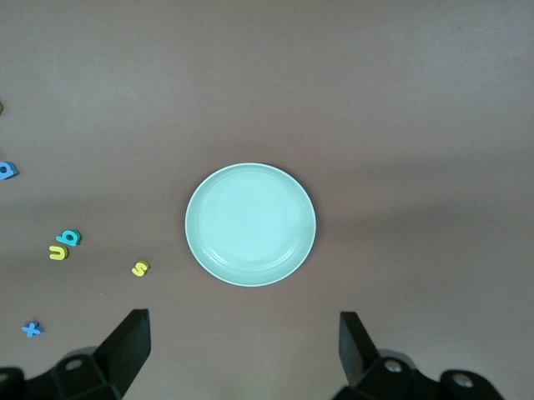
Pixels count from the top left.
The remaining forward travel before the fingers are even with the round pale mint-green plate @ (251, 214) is 344 mm.
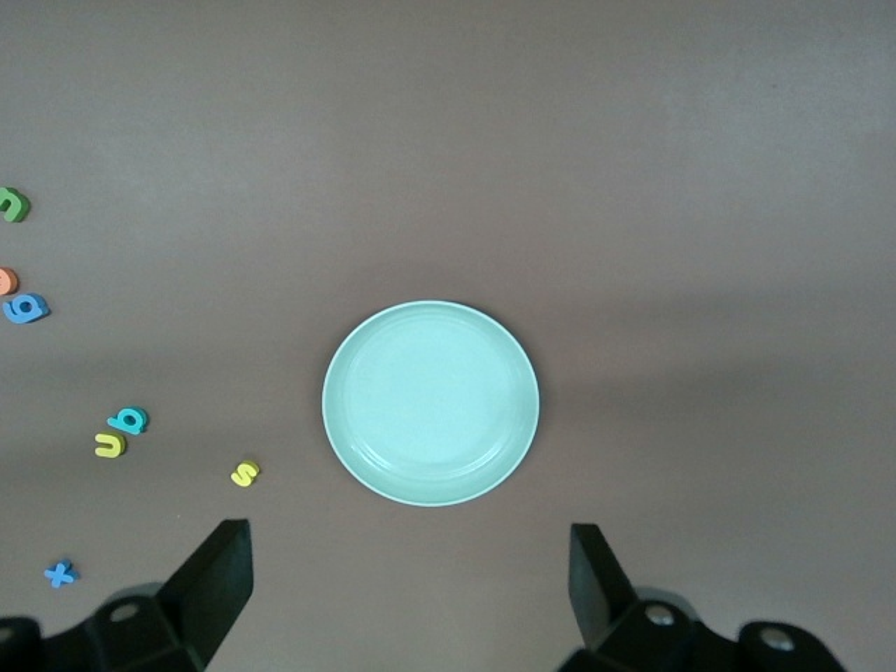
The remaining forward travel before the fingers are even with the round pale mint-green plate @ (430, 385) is 347 mm.
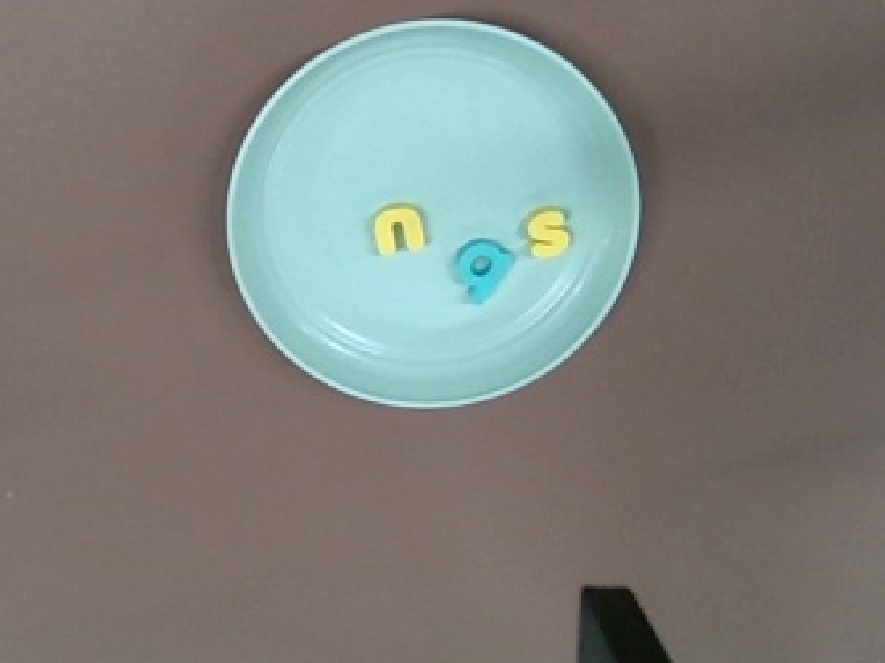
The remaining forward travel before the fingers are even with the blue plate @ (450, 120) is 339 mm.
